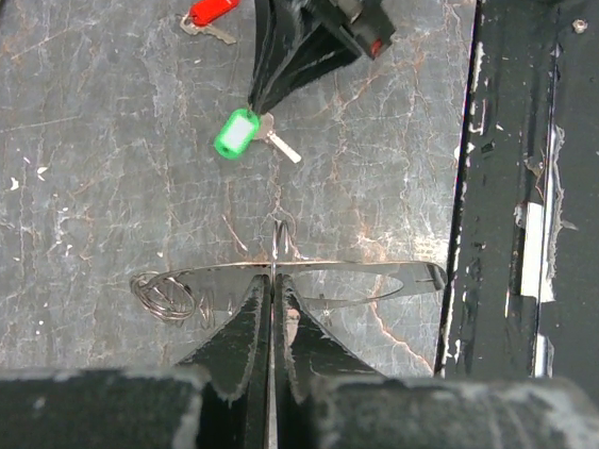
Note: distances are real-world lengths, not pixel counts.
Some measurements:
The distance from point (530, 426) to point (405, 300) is 31.1 centimetres.
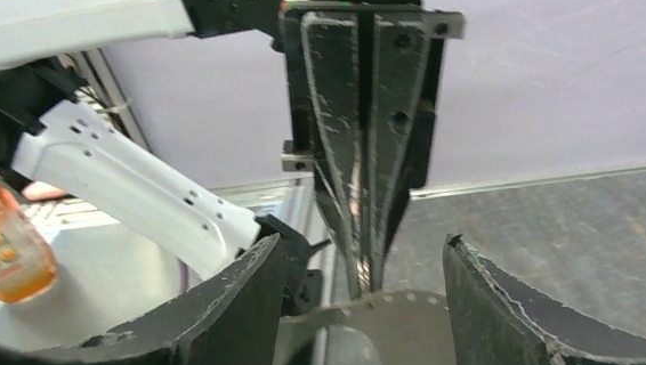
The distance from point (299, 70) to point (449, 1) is 46.1 centimetres.
